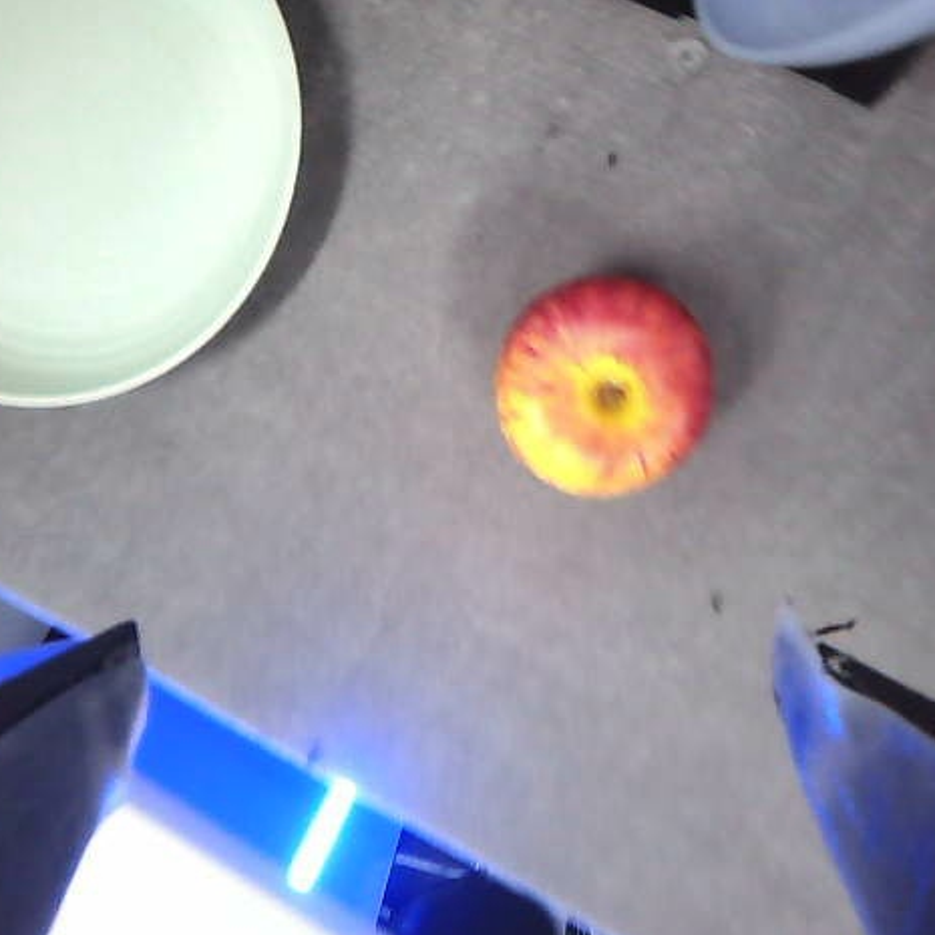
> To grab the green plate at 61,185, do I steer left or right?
left
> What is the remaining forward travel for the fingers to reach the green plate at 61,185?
approximately 249mm
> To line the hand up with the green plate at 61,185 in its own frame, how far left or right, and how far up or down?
left: 155mm, up: 49mm
